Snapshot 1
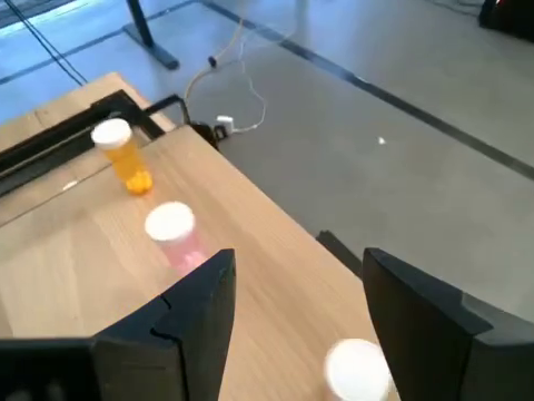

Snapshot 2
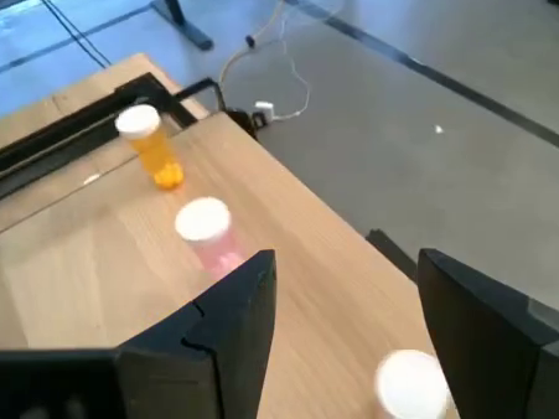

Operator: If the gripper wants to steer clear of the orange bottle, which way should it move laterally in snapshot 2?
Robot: right
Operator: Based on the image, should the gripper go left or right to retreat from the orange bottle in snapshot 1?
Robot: right
